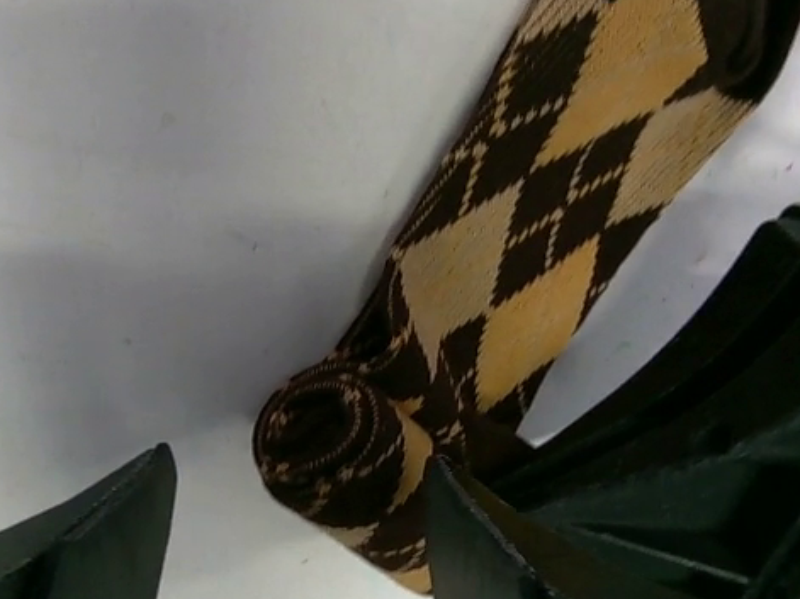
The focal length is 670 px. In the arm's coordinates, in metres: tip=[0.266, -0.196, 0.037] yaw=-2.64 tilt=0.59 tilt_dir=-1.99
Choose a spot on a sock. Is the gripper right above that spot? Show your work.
Sock: pixel (625, 77)
Spot straight below the gripper: (247, 403)
Error right in the image ≈ 0.100 m
Error up in the image ≈ 0.074 m
Image right, in the arm's axes = (cos(yaw), sin(yaw)) = (cos(-2.64), sin(-2.64)) = (-0.877, -0.481)
Image up, in the arm's axes = (-sin(yaw), cos(yaw)) = (0.481, -0.877)
Move = error right × image right + error up × image up = 0.100 × (-0.877, -0.481) + 0.074 × (0.481, -0.877) = (-0.052, -0.113) m
New position = tip + move = (0.266, -0.196) + (-0.052, -0.113) = (0.214, -0.309) m
Length of the move = √((-0.052)² + (-0.113)²) = 0.124 m
Lined up (within 0.02 m)? 0.124 ≥ 0.02, so no
